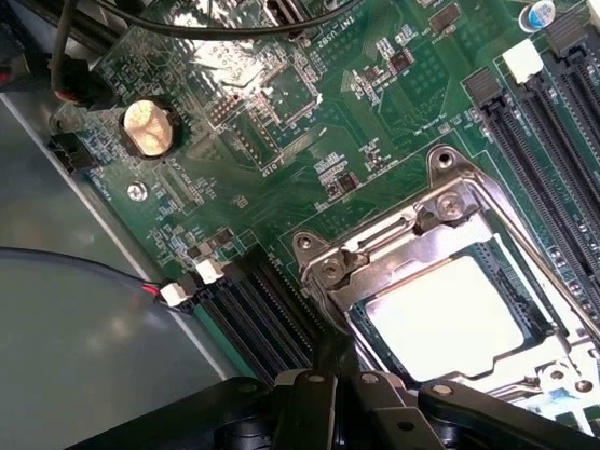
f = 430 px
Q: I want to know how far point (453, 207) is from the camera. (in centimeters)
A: 13.3cm
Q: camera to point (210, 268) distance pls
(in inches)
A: 5.9in
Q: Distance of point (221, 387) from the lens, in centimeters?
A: 10.6cm
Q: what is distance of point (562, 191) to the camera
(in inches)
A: 4.9in
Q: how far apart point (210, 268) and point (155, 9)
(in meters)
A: 0.090m
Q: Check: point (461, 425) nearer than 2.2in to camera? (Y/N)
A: N
